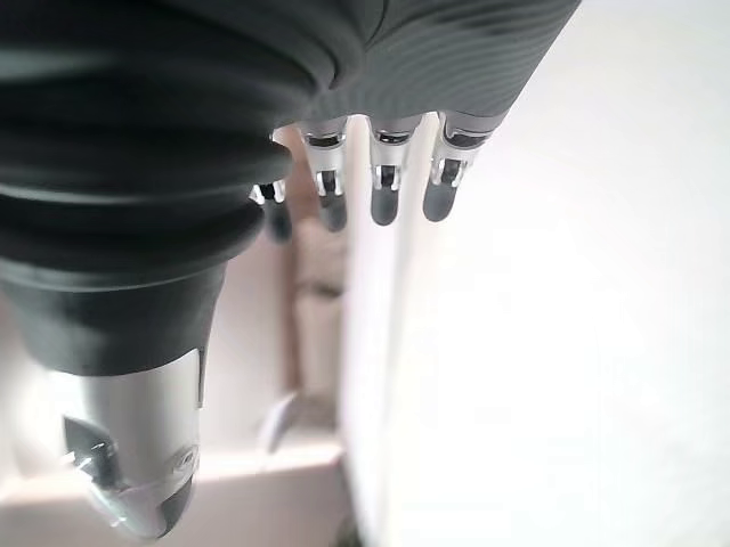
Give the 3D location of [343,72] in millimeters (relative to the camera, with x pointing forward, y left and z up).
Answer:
(68, 1, 41)

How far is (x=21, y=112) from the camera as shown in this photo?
0.042 m

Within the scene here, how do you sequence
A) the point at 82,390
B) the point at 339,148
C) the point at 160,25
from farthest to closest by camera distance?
1. the point at 339,148
2. the point at 82,390
3. the point at 160,25

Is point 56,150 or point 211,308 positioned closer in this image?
point 56,150

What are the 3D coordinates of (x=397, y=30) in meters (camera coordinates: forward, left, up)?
(0.066, -0.009, 0.047)

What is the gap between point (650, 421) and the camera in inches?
8.64

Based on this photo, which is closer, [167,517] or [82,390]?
[82,390]

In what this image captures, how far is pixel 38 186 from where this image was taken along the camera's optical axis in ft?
0.147

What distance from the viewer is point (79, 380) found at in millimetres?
61

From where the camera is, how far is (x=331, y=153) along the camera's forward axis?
15.8 cm

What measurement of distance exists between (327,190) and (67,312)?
14.0 cm

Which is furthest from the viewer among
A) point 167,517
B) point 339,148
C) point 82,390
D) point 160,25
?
point 339,148

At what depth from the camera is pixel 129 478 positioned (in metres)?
0.071

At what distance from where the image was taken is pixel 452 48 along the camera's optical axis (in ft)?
0.231

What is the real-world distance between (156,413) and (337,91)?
0.081 metres

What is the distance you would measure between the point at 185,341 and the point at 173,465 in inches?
1.18

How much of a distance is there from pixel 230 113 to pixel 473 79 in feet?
0.195

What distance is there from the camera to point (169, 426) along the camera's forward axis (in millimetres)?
72

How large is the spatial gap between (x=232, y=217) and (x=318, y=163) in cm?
11.1

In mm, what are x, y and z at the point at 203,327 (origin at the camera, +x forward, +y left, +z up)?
(70, 28, -7)

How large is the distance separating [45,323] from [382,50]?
76 mm

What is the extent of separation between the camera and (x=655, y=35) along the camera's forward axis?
18.0cm

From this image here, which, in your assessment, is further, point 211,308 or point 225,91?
point 211,308
